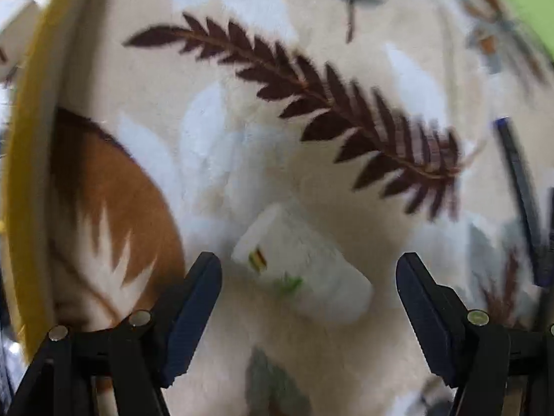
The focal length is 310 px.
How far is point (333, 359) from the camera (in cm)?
13.7
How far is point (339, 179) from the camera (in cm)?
15.7
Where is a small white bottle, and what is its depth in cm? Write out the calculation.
Pixel: (303, 266)
Edge pixels: (282, 297), (332, 240)
Size in pixels = √((332 - 282)² + (297 - 240)²) = 76 px
Actual size ≈ 3.7 cm
Distance from the camera = focal length · actual size / size in pixels = 310 · 3.7 / 76 = 15.1 cm
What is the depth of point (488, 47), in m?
0.218
